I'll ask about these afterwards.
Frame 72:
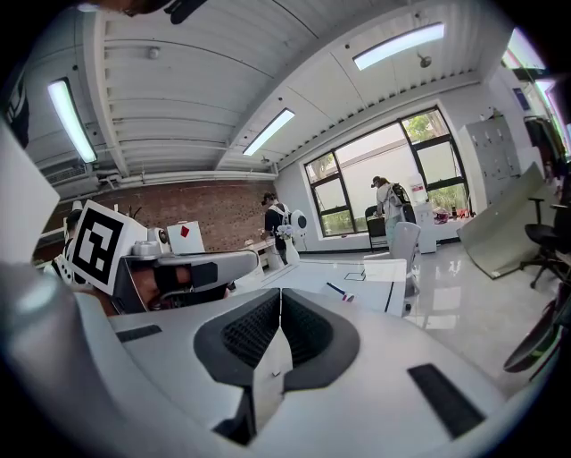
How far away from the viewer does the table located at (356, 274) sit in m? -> It's about 0.60 m away.
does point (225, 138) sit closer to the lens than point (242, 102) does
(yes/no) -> no
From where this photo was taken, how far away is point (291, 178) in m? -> About 3.83 m from the camera.
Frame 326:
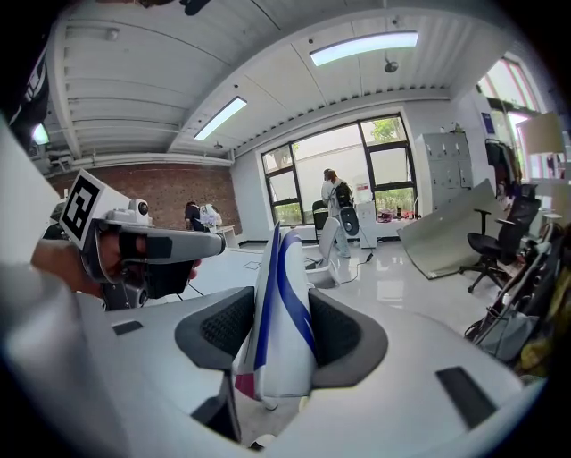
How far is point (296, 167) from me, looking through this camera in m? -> 3.26 m, roughly.
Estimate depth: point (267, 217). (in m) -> Around 3.72 m.
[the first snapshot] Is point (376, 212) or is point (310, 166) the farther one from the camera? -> The more distant is point (310, 166).
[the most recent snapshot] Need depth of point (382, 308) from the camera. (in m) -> Its depth is about 0.97 m.
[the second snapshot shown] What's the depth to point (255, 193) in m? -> Looks like 3.71 m.
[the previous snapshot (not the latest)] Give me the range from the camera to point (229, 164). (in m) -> Approximately 3.13 m.
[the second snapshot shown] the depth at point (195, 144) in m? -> Depth: 2.65 m.
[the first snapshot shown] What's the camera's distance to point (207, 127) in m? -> Approximately 1.70 m.
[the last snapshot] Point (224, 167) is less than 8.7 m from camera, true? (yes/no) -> yes
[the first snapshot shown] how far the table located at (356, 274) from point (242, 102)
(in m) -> 2.34 m or so.
